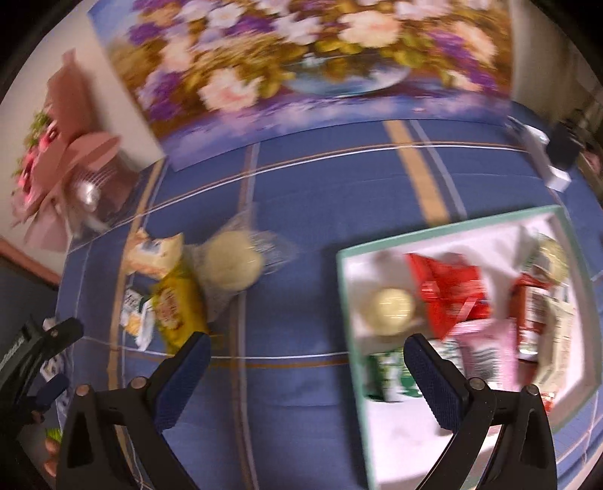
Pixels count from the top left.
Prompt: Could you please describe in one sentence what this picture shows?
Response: Two black grippers reach over a table with a blue striped cloth, where wrapped snacks lie both on the cloth and in a white tray with a green rim, near a floral picture and a wrapped bouquet.

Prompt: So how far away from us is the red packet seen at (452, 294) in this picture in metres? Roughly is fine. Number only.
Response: 0.13

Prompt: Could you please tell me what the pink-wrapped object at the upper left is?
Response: A bouquet of flowers

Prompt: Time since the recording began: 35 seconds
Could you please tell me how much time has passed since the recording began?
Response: 35 seconds

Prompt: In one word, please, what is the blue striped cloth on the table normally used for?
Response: Covering

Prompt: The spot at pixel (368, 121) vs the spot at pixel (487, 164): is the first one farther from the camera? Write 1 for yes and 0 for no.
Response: 1

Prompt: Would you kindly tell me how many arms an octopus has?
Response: Eight arms

